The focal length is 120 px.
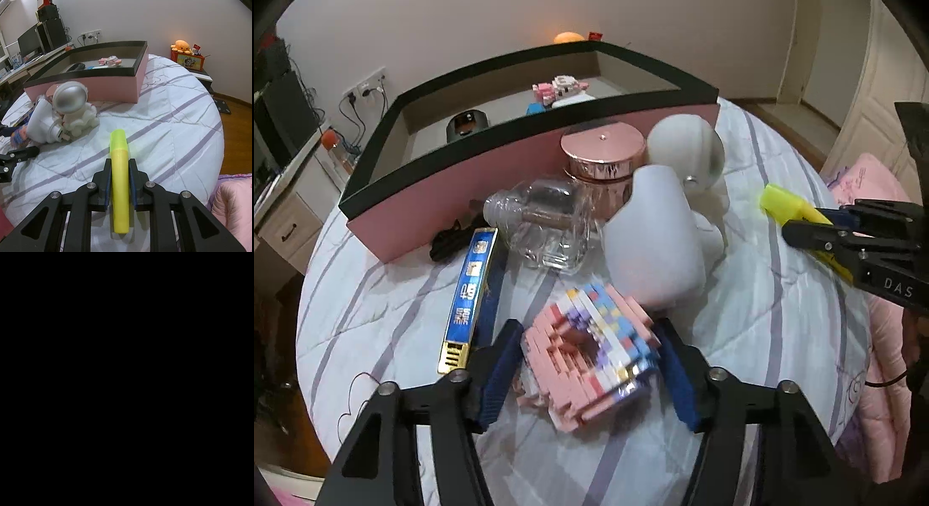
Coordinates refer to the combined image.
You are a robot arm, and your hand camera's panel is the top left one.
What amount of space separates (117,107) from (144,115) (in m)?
0.042

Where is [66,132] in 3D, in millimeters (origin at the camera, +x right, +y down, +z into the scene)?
(-80, 9, 147)

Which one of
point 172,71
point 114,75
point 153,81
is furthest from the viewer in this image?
point 172,71

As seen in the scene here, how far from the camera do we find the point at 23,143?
13.0cm

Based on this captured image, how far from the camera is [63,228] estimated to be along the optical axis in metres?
0.046

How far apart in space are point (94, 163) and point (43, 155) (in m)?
0.080

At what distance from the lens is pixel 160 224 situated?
0.041m

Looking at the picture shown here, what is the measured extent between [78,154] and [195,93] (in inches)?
8.51

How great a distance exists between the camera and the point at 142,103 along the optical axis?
0.587 feet

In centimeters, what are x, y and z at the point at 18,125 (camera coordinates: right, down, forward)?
(-20.8, -0.4, 16.0)

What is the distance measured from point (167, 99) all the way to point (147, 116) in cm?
5.3

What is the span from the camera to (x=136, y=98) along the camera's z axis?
0.178 meters

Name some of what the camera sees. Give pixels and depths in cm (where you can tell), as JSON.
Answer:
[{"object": "yellow highlighter", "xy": [120, 174], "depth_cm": 9.3}, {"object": "striped quilt", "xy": [170, 124], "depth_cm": 14.8}, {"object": "wooden floor", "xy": [246, 135]}]

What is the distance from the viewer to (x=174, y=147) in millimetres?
126

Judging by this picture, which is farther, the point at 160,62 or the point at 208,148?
the point at 160,62

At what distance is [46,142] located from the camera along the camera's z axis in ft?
0.481

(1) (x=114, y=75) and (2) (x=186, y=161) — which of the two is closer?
(2) (x=186, y=161)

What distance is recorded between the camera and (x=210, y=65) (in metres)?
1.019
